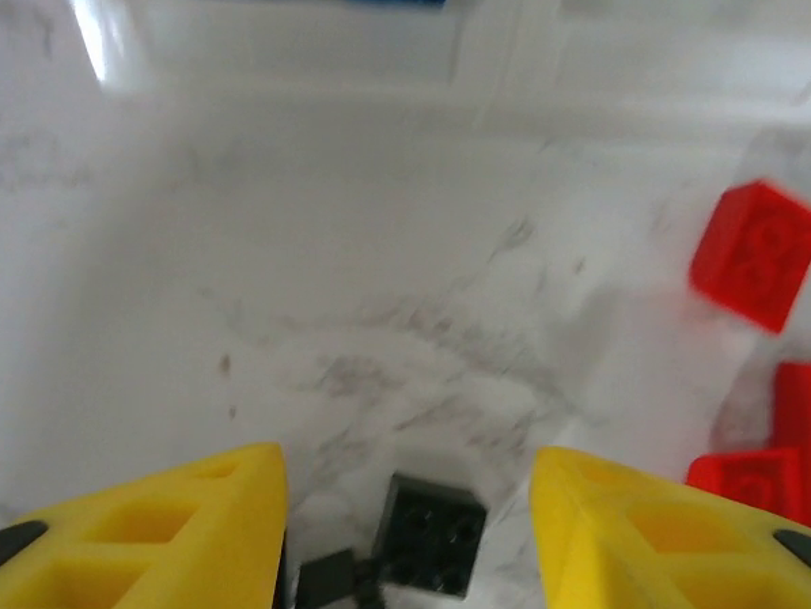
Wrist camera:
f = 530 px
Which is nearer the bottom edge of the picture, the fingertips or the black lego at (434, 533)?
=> the black lego at (434, 533)
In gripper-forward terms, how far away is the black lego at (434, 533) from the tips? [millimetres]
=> 45 millimetres
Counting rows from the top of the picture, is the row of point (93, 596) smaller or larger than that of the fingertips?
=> larger
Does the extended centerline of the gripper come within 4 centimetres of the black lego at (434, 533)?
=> no
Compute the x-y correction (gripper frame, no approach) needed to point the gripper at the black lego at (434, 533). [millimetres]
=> right 8 millimetres, then down 75 millimetres
